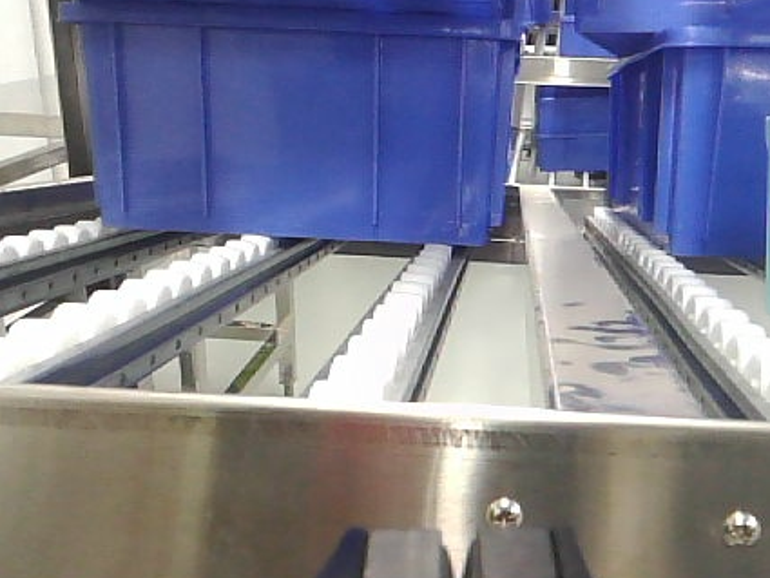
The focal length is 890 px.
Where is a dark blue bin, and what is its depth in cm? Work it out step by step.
Pixel: (274, 122)
Endpoints: (92, 113), (508, 134)
Span in pixels = sqrt((508 - 92)**2 + (134 - 113)**2) = 417 px
Physical span ~ 32.0 cm
Distance from the camera = focal length * physical span / span in pixels = 890 * 32.0 / 417 = 68.3 cm
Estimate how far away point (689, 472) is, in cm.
21.7
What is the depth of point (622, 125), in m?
1.032
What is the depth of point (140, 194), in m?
0.716
